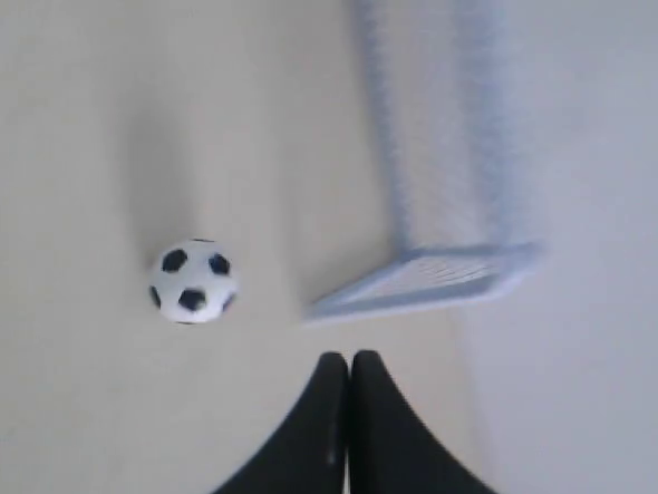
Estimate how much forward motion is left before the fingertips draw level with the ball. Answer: approximately 12 cm
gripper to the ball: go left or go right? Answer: left
